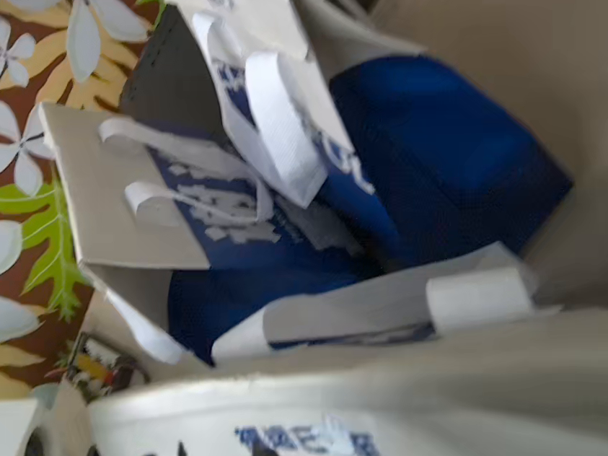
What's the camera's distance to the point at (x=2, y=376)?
67.4 centimeters
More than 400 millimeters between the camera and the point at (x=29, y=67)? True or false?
True
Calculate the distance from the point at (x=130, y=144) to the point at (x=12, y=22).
47.6 centimeters
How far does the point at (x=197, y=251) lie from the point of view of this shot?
29.4 centimeters
